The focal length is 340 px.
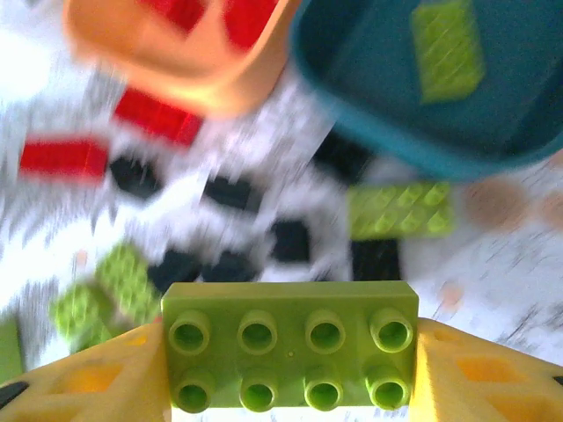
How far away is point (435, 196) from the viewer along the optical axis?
0.211 m

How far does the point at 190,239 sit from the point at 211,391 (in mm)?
186

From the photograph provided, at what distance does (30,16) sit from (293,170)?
312 millimetres

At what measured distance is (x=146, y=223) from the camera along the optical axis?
268 mm

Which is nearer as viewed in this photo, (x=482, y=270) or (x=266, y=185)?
(x=482, y=270)

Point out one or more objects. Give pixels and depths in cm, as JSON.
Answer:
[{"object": "green brick", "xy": [289, 347], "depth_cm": 8.2}, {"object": "teal tub", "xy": [537, 70], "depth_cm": 23.4}]

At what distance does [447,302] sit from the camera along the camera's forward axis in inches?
8.51

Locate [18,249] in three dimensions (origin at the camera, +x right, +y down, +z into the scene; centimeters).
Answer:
(-22.3, 3.2, 28.5)

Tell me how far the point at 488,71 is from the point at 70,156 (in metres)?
0.319

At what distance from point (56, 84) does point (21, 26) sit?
80 millimetres

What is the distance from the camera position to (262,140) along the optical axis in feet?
0.868

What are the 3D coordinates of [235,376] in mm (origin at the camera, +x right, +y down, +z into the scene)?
(-12, 41, 84)

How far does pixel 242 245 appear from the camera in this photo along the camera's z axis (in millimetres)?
250

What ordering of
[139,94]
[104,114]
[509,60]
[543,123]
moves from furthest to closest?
[104,114] > [139,94] > [509,60] > [543,123]

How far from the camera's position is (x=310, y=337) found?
7.9cm

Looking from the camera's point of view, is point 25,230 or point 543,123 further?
point 25,230

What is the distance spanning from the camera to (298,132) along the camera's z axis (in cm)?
26.0

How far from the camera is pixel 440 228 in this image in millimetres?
208
